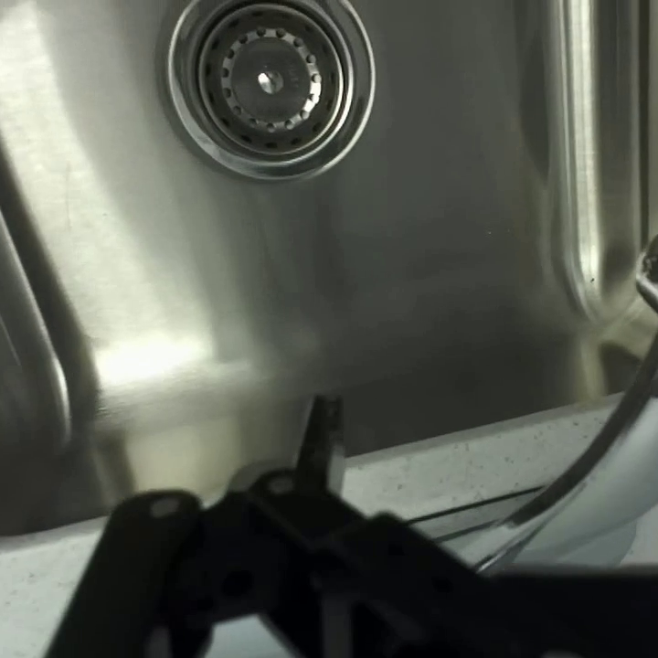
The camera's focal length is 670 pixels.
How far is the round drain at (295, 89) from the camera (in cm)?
39.5
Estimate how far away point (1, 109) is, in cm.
36.2
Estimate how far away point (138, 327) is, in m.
0.421
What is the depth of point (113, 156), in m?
0.387
